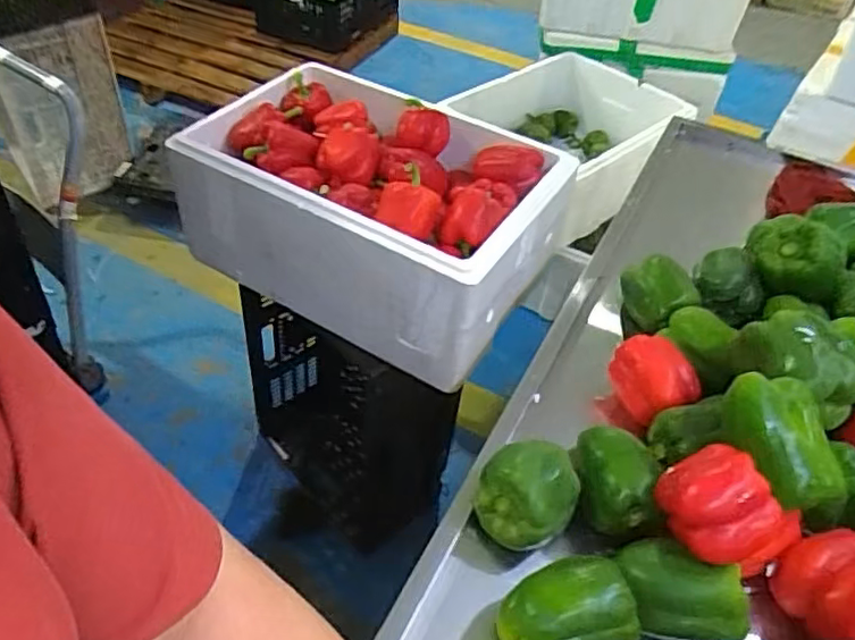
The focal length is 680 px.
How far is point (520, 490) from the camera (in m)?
0.574
